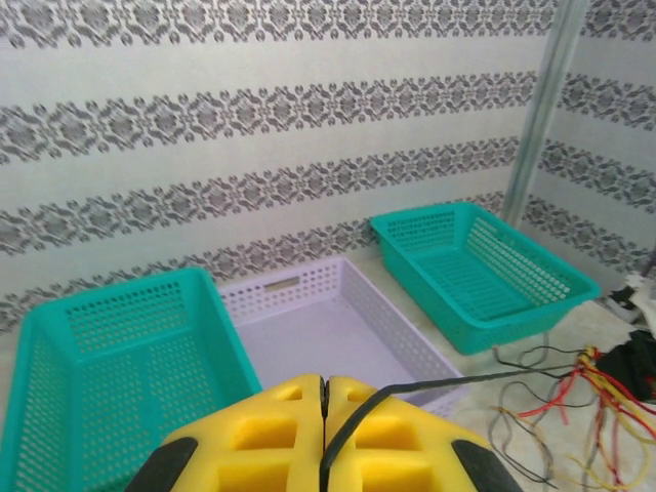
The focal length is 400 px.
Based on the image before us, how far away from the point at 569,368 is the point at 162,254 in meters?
0.690

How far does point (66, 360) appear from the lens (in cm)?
60.0

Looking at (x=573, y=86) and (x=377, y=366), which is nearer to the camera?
(x=377, y=366)

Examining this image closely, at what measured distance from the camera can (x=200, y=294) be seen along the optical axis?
25.71 inches

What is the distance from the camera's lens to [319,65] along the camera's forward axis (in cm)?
63.7

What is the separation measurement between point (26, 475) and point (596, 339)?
829 millimetres

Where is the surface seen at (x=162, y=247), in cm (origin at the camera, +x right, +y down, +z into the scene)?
(-26.6, -0.3, 67.5)

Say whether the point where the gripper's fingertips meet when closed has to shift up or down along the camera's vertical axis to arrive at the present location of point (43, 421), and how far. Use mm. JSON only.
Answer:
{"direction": "down", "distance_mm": 171}

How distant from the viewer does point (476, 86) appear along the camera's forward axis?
78.3 centimetres

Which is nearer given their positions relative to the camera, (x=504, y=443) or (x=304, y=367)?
(x=504, y=443)

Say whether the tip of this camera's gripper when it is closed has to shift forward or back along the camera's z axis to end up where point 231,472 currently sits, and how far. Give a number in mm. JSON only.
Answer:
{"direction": "back", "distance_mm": 34}

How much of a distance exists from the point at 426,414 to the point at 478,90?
84.4cm

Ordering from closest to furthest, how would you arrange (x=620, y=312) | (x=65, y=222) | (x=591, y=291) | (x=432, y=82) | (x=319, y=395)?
(x=319, y=395) < (x=65, y=222) < (x=591, y=291) < (x=432, y=82) < (x=620, y=312)

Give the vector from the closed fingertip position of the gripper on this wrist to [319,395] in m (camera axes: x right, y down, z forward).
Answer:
(-0.001, -0.005, -0.014)

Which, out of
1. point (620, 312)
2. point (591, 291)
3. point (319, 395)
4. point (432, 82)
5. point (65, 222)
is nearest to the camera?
point (319, 395)

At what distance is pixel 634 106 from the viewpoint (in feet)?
2.327

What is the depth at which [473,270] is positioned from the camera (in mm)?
851

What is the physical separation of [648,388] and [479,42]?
0.623 metres

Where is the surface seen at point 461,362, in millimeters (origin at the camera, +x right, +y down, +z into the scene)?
(225, 181, 644)

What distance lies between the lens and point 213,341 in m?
0.607

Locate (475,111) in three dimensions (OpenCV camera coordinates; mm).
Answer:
(311, -279, 811)

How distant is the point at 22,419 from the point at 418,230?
2.391 ft

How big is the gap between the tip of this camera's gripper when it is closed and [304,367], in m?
0.555

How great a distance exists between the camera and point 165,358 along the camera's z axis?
63.5 centimetres

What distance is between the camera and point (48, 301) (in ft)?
2.086

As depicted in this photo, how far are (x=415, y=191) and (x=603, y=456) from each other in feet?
1.776

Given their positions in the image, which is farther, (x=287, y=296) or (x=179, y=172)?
(x=287, y=296)
